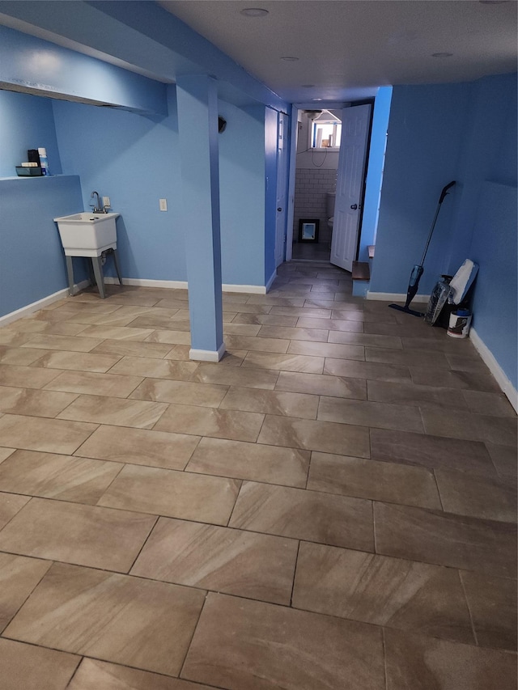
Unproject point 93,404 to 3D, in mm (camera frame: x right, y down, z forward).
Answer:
(-1135, 411, 3051)

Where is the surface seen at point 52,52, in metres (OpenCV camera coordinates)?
(-1.54, -2.19, 3.32)

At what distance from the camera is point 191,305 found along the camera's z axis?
140 inches

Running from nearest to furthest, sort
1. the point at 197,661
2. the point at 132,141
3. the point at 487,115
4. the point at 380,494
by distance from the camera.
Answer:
the point at 197,661 → the point at 380,494 → the point at 487,115 → the point at 132,141

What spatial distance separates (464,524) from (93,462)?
1.95 meters

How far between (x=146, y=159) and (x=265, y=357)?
2.95m

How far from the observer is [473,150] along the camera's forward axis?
4285 mm

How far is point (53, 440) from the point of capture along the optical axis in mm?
2674

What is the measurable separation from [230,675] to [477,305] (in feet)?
12.0

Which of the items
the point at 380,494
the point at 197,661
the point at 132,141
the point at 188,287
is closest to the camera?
the point at 197,661

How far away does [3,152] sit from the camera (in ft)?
13.9

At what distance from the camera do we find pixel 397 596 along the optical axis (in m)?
1.77

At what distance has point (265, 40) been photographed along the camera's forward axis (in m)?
2.54

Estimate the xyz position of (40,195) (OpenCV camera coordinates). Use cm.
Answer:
(-227, -156, 463)

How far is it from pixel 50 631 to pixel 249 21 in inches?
110

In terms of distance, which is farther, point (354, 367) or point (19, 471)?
point (354, 367)

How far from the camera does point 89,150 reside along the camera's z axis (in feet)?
16.8

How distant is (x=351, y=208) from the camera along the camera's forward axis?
617 centimetres

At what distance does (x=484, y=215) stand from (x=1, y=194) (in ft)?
14.8

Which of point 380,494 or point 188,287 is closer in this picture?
point 380,494

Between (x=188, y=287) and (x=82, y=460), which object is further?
(x=188, y=287)

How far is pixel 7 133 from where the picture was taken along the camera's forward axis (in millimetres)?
4250

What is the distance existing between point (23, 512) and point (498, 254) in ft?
12.5
